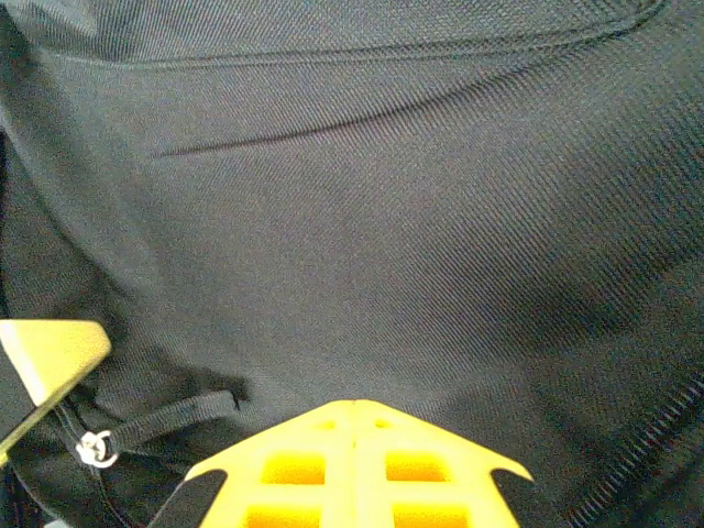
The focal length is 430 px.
<question>What's the distance to the spot at (x=320, y=483) from the camera position? I need it in mm. Number only.</question>
<answer>72</answer>
<question>How far does the spot at (x=28, y=374) lie from the point of view of this shot? I need it in mm. Number only.</question>
<answer>152</answer>
<question>How far back from the spot at (x=323, y=432) is the spot at (x=14, y=365) along the optical axis? I need it in mm. Number only.</question>
<answer>76</answer>
